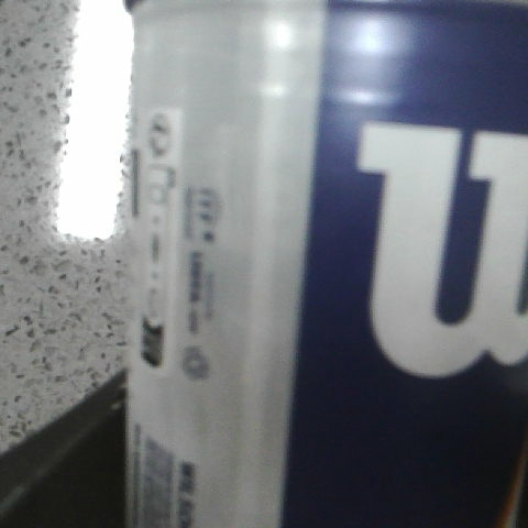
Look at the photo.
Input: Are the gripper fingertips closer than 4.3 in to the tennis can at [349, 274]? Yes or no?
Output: Yes
